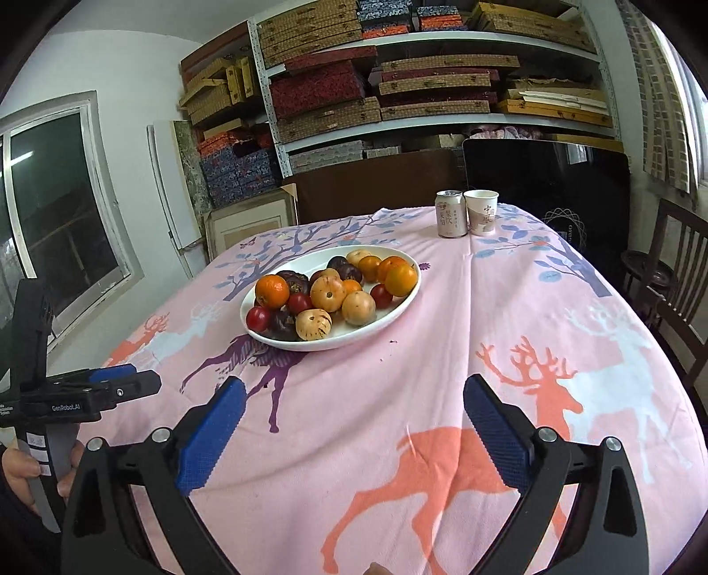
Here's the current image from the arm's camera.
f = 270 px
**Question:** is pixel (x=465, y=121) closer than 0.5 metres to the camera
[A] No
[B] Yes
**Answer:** [A]

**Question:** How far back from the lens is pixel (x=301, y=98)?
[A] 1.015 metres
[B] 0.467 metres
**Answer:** [A]

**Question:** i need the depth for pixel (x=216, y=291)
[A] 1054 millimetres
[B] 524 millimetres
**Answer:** [B]

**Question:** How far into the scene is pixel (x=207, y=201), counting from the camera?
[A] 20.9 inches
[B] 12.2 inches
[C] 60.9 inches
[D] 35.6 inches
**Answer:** [C]

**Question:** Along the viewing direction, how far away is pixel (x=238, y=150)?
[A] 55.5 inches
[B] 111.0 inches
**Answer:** [A]

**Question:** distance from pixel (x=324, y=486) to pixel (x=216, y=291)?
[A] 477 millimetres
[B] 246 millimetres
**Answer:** [A]

